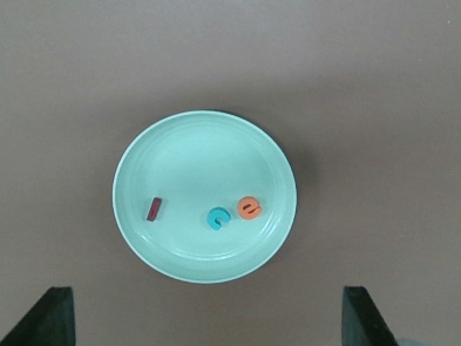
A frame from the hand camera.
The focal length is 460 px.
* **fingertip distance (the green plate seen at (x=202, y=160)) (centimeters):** 33.6
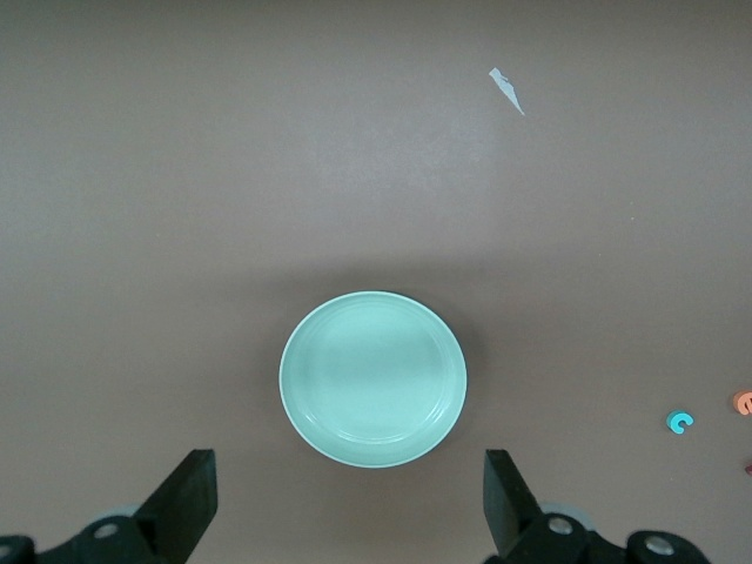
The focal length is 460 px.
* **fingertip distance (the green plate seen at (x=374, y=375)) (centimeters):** 33.5
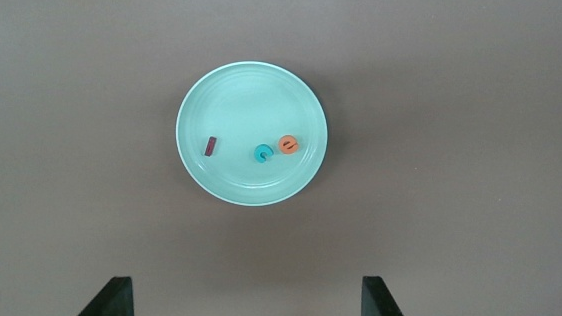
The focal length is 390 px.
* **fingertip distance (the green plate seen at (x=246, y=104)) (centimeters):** 36.5
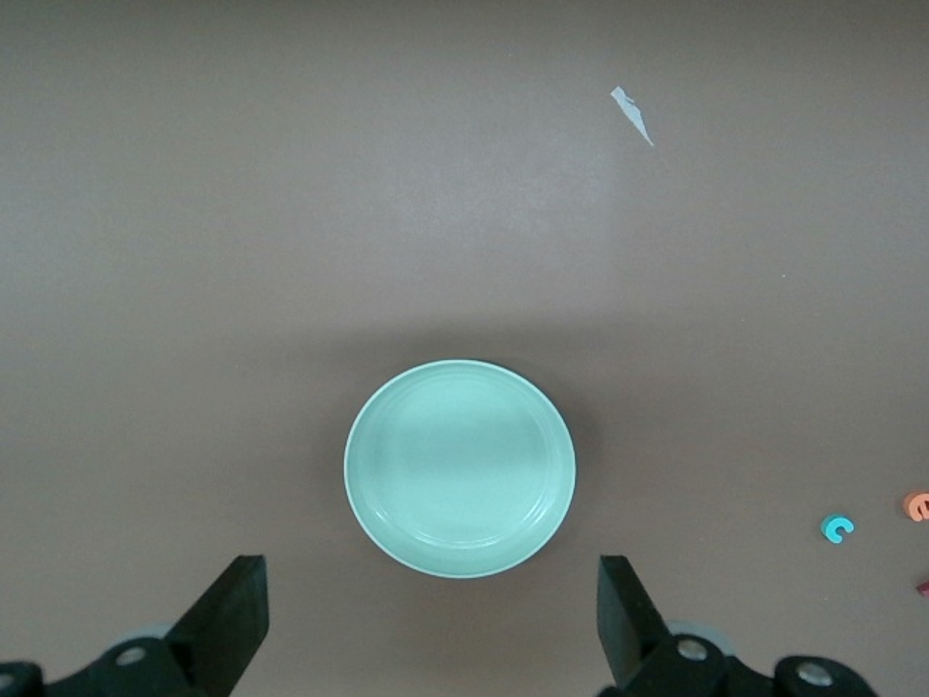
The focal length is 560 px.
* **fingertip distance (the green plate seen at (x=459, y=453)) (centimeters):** 33.2
